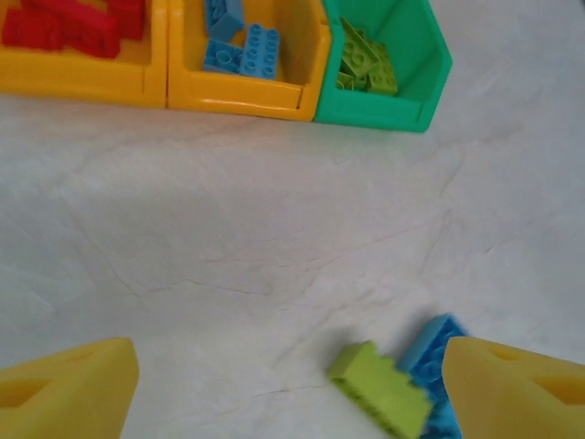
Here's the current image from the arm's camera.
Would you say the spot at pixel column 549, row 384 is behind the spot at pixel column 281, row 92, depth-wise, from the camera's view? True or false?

false

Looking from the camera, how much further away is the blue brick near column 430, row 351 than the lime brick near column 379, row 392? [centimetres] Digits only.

3.8

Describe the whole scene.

A gripper with two yellow fingers is over a pale, marbled surface. Along the top are yellow-orange and green bins holding red, blue and lime toy bricks. More lime and blue bricks lie loose at the lower right.

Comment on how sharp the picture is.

The picture is somewhat soft, with noticeable blur on the loose bricks near the bottom.

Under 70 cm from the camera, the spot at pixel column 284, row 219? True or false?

true

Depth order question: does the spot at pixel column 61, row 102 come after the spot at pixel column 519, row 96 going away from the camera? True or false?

false

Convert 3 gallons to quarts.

12 quarts

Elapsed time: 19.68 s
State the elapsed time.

19.68 s

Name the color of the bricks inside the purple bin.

There's no purple bin; the bins are yellow-orange and green.

